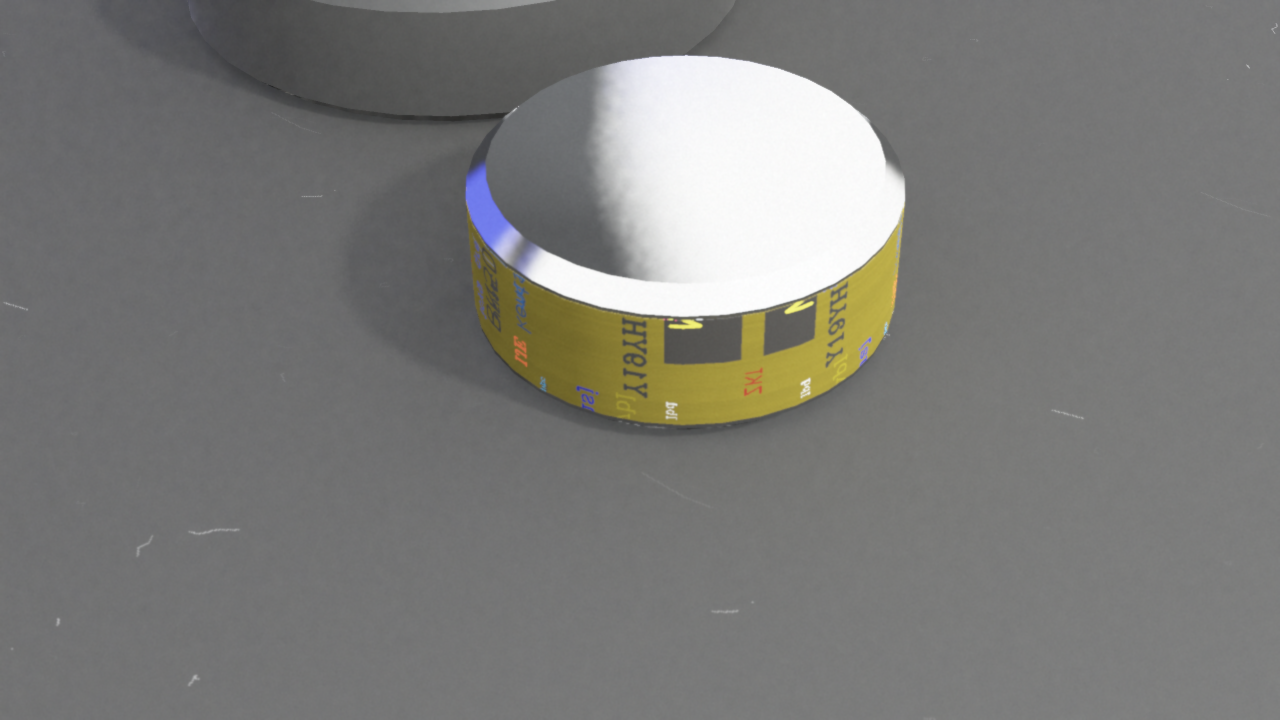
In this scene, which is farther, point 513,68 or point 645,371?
point 513,68

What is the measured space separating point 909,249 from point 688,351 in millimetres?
80

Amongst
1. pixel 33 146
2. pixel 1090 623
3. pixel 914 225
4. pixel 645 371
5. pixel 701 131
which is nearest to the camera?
pixel 1090 623

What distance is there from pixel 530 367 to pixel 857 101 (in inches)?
5.03

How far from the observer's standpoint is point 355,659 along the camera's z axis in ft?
1.011

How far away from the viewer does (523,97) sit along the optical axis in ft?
1.397

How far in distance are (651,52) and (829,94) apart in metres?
0.074

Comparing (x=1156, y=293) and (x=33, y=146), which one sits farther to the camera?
(x=33, y=146)

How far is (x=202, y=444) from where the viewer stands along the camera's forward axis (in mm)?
349

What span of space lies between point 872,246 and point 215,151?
0.165 m

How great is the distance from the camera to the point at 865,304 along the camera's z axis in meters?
0.346

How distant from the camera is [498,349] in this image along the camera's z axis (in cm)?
35.9

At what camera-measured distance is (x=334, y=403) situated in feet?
1.171

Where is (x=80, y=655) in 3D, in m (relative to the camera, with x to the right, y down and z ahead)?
(-0.094, 0.049, 0.310)

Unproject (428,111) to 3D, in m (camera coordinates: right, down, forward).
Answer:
(-0.049, -0.057, 0.426)

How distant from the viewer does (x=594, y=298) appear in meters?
0.330

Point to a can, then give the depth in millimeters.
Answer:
(685, 241), 337 millimeters

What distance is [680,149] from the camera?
360 mm
